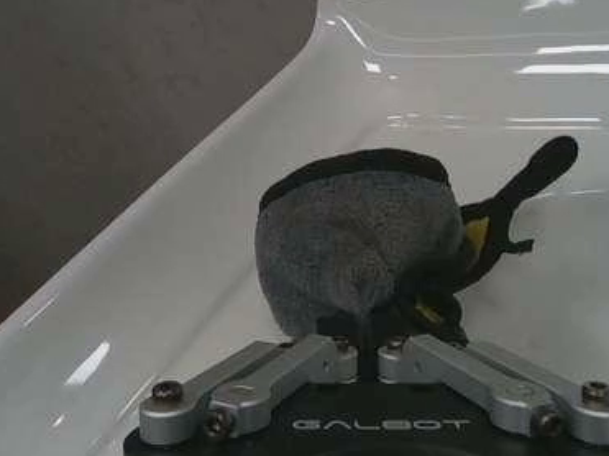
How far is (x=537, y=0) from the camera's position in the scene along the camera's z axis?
0.319 m

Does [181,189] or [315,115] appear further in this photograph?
[315,115]

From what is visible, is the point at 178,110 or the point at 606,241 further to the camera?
the point at 178,110

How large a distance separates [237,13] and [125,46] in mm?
144

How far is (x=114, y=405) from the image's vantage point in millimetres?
279

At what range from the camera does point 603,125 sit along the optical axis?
304mm

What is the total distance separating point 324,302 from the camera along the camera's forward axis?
0.204 meters

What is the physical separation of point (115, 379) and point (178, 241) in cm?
6.7

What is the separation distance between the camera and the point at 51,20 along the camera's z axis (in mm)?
612

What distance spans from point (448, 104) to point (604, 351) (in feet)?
0.548

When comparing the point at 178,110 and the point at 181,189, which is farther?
the point at 178,110

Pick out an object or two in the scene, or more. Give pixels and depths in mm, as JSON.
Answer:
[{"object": "washbasin", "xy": [499, 28], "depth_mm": 334}, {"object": "towel", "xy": [355, 246], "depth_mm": 205}]

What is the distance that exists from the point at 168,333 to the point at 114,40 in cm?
38.2

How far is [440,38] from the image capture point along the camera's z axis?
1.162 feet

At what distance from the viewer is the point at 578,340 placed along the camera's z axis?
0.803 feet

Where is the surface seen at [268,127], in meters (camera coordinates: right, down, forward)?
(-0.020, -0.056, 0.348)

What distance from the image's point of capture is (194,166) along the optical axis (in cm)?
32.1

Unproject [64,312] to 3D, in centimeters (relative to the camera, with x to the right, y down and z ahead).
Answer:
(-10.2, 3.6, 27.9)
